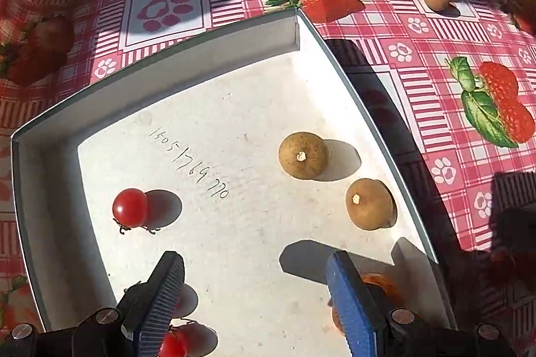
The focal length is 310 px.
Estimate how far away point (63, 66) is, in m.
0.209
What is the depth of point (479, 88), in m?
0.186
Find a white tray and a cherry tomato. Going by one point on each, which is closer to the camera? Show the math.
White tray: pixel (228, 91), depth ≈ 18.8 cm
Cherry tomato: pixel (130, 205), depth ≈ 15.5 cm
Depths: 15.5 < 18.8
Closer: cherry tomato
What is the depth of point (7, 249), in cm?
16.0
